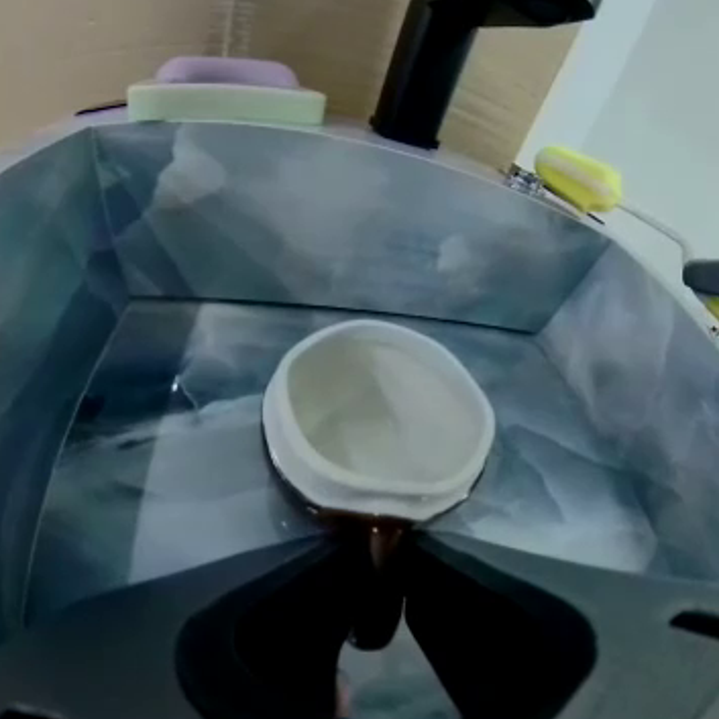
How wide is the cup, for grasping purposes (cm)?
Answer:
9.2
